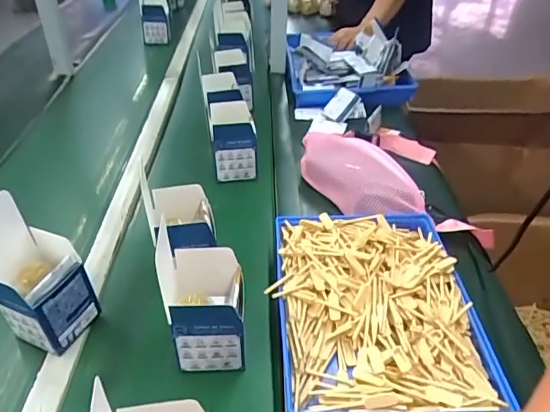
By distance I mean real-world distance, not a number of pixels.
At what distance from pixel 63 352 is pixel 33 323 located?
0.184 feet

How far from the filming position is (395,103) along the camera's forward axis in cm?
109.9

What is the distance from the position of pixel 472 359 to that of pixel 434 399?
6.9 centimetres

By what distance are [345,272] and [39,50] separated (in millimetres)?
1066

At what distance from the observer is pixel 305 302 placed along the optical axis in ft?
1.939

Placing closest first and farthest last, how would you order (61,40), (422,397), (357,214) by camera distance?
(422,397)
(357,214)
(61,40)

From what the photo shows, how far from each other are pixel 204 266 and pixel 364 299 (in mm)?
202

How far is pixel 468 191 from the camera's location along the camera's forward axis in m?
1.259

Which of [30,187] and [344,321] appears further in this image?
[30,187]

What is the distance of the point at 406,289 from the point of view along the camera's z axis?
584 mm

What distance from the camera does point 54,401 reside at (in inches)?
20.16

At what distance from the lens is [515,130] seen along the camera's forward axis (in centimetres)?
112.6

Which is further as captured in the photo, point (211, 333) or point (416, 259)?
point (416, 259)

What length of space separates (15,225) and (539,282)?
113.8 centimetres

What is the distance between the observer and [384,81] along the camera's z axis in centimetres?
107.5

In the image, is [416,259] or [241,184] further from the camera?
[241,184]

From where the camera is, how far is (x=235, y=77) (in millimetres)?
1005

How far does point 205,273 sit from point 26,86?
3.211 ft

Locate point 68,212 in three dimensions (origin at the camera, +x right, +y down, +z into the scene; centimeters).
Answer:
(-67.4, 2.1, 149.9)

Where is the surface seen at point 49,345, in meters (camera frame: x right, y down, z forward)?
(-0.275, 0.171, 0.559)

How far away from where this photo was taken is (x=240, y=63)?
105.6cm

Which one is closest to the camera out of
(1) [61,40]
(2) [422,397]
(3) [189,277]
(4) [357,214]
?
(2) [422,397]

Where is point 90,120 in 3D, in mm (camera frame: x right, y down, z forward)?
(-558, -258, 1387)
